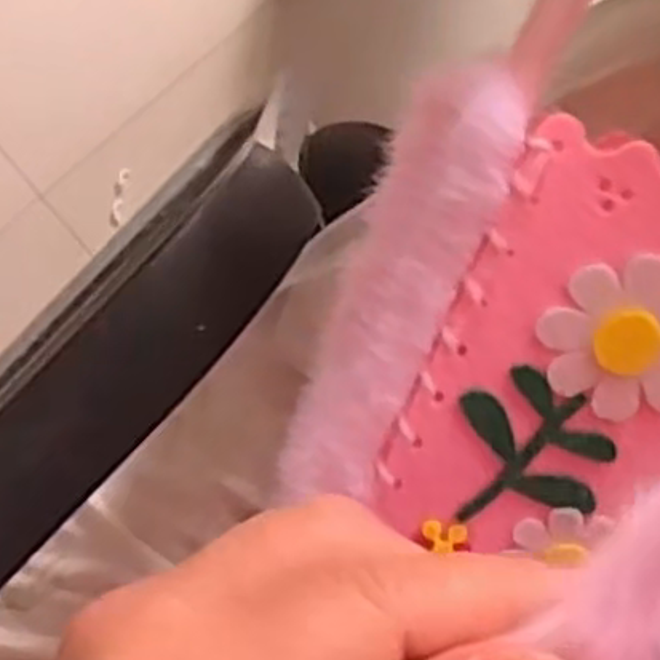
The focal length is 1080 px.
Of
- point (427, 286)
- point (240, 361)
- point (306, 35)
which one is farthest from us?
point (306, 35)

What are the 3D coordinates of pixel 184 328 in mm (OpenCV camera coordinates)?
(-40, -1, 296)

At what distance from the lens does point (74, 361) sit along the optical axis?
0.292m

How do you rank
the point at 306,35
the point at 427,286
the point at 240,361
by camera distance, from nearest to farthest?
1. the point at 427,286
2. the point at 240,361
3. the point at 306,35

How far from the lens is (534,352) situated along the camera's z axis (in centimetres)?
25.7

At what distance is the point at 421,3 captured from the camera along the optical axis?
92.1 cm

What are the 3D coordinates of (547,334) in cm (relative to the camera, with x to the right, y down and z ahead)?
(5.0, 0.1, 25.5)

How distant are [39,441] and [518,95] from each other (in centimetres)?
15.6

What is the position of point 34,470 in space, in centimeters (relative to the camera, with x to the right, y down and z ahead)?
(-8.1, 3.8, 29.2)

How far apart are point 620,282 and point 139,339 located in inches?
4.92

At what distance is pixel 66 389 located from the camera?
0.292 m

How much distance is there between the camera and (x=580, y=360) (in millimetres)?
258

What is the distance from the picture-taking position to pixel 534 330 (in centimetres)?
25.5

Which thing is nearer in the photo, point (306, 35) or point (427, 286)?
point (427, 286)

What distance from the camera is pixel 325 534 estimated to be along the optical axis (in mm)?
185

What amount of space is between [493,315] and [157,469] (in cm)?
14.2

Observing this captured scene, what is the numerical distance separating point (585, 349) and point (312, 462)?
71 millimetres

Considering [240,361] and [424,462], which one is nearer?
[424,462]

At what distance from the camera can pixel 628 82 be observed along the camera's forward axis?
0.908 ft

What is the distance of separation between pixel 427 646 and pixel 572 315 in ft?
0.342

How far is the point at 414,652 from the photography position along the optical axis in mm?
172

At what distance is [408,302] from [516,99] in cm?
5.2

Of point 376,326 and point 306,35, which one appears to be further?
point 306,35
